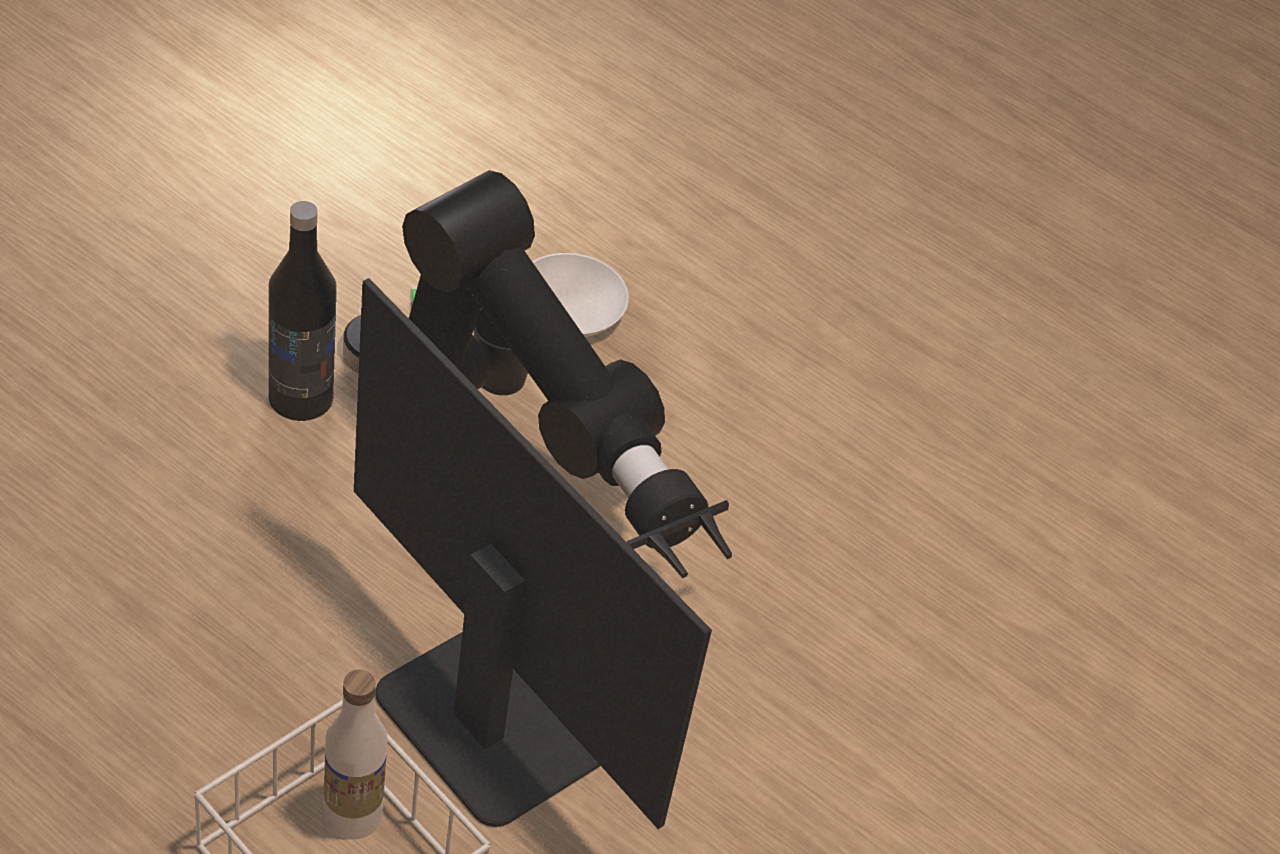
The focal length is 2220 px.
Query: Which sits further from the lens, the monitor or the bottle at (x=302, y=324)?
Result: bottle
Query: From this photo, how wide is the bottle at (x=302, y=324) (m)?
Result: 0.07
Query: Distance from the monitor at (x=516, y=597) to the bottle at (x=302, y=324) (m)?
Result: 0.51
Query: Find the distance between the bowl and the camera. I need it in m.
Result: 2.81
